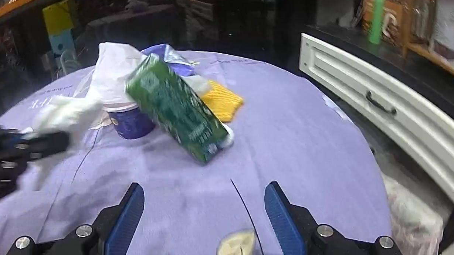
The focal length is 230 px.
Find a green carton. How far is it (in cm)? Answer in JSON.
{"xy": [163, 96], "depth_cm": 19.7}
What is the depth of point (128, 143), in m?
0.294
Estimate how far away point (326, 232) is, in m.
0.072
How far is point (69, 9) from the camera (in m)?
1.070
